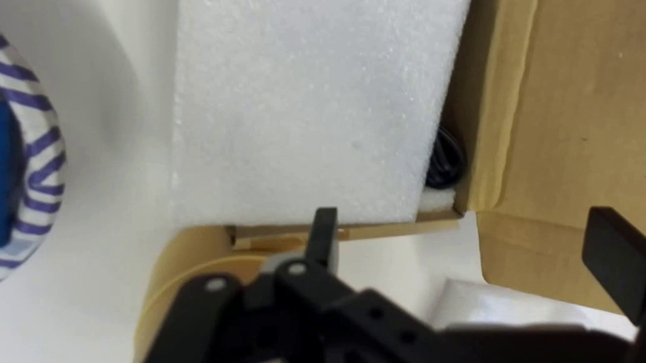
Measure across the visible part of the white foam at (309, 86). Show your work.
True span ≈ 11.5 cm
Opposite edges: (175, 86), (447, 86)
Span in the image = 447 - 175 = 272 px
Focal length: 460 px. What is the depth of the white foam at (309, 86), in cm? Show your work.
Distance from the camera = focal length × true span / span in the image = 460 × 11.5 / 272 = 19.4 cm
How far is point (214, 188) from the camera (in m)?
0.20
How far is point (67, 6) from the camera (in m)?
0.20
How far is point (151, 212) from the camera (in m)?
0.24
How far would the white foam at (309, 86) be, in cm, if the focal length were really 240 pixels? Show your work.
Distance from the camera = focal length × true span / span in the image = 240 × 11.5 / 272 = 10.1 cm
